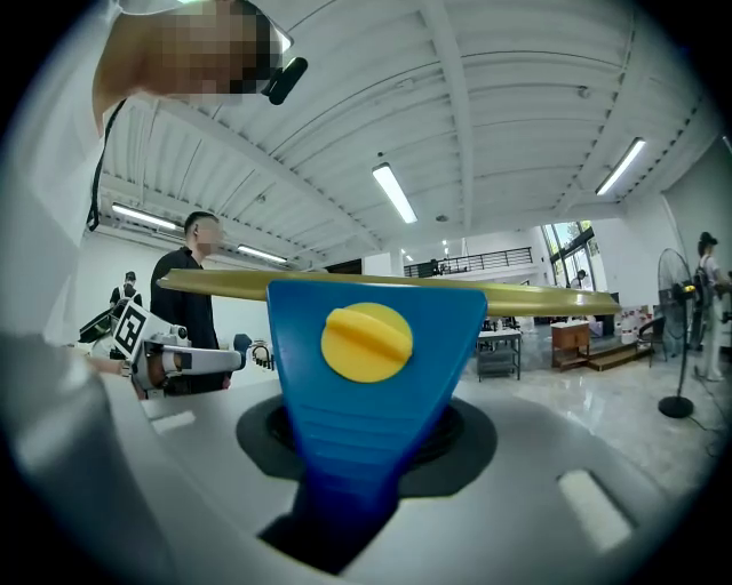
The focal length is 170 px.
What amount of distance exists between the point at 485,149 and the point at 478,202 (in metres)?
1.177

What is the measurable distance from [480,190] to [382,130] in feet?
5.824

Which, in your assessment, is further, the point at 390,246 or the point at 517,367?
the point at 390,246

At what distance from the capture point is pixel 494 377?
7.572 ft

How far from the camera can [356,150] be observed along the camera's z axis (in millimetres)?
1589

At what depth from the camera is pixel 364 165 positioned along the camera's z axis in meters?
1.808

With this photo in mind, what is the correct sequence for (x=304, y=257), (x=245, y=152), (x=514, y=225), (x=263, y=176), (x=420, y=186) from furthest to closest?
1. (x=304, y=257)
2. (x=514, y=225)
3. (x=420, y=186)
4. (x=263, y=176)
5. (x=245, y=152)

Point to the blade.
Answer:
(538, 301)

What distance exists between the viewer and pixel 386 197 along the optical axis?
7.999 ft

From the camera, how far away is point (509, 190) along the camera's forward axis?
203.5 centimetres

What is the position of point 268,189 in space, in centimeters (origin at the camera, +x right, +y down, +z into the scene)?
(-139.8, -140.6, 204.3)

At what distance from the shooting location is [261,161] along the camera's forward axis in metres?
1.443

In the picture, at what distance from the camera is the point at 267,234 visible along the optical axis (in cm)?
330.4

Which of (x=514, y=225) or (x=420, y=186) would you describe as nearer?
(x=420, y=186)

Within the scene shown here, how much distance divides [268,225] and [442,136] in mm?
3206

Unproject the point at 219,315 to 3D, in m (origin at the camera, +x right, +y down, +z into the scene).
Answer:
(-4.010, 0.740, 3.800)

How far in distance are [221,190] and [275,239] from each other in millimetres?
1698

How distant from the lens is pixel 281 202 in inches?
94.46
